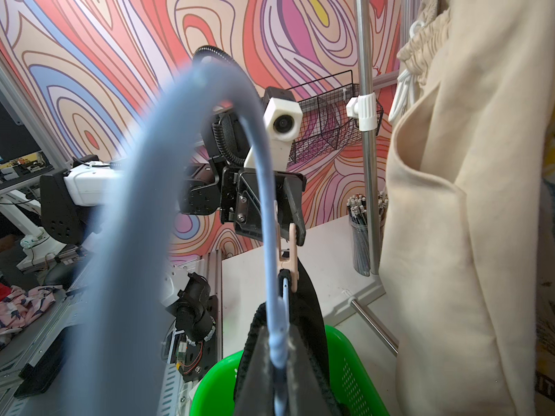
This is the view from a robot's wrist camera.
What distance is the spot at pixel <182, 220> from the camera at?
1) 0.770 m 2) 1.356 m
1) 0.770 m
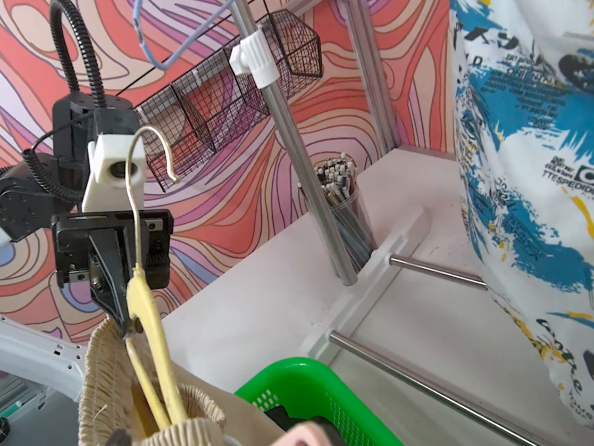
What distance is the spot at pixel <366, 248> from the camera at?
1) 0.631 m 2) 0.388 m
1) 0.631 m
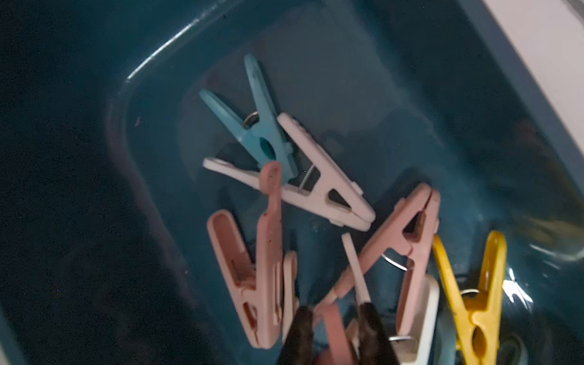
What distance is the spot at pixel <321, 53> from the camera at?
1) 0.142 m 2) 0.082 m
1) 0.142 m
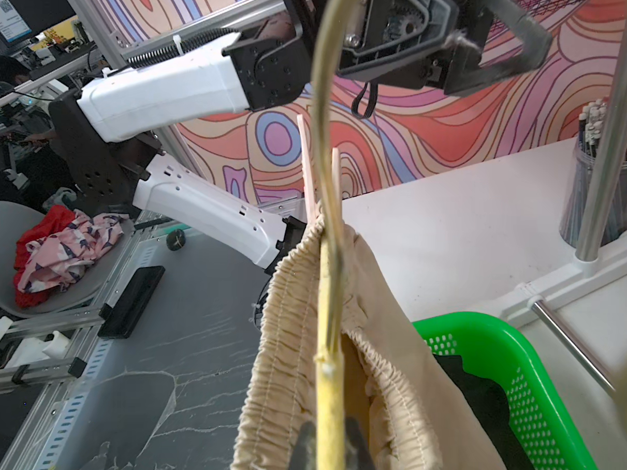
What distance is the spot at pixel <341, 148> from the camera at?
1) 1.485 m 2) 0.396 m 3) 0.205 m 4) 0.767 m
4) 0.767 m
